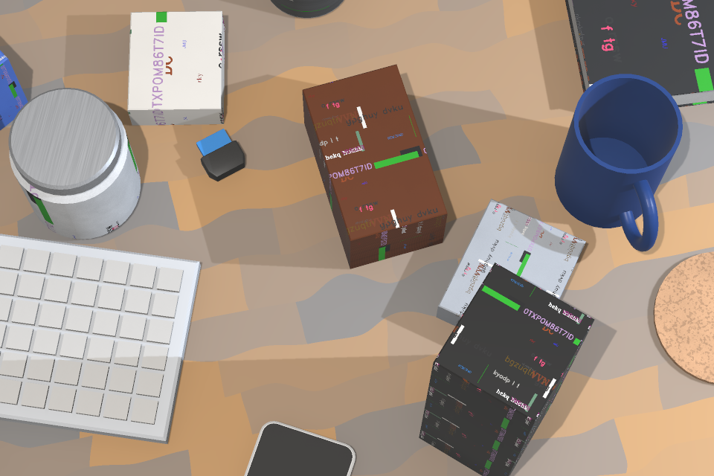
> Which lies at a shorter distance from the camera: the spot at x=586, y=157 or the spot at x=493, y=333?
the spot at x=493, y=333
> How far away from the viewer does the spot at x=549, y=412 sit in centimeters? Round it.
around 110 cm
> How much distance separates the camera from the box seen at x=374, y=166 in centimeters? Round it.
around 110 cm
> Compute the depth of the plug seen at x=220, y=155 in camera coordinates. Report lengths in centimeters. Round it.
around 115 cm
